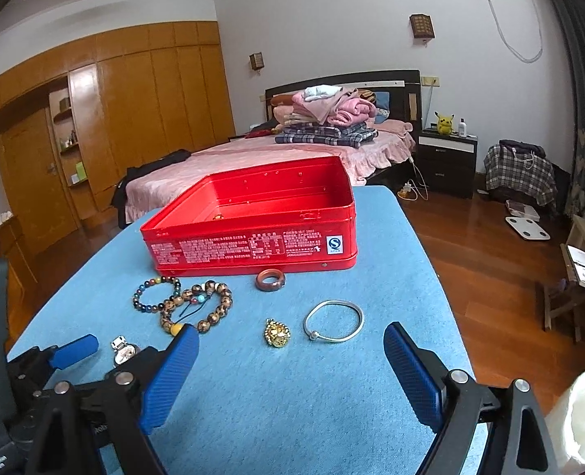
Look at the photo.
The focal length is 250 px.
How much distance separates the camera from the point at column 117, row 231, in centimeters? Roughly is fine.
219 cm
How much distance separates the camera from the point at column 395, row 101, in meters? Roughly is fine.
1.92 m
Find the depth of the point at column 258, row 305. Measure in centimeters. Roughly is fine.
22 cm
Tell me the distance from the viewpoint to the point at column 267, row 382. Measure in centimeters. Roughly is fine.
15 cm
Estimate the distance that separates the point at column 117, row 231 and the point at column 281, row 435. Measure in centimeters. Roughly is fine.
278 cm
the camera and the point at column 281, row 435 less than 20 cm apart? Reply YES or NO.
YES
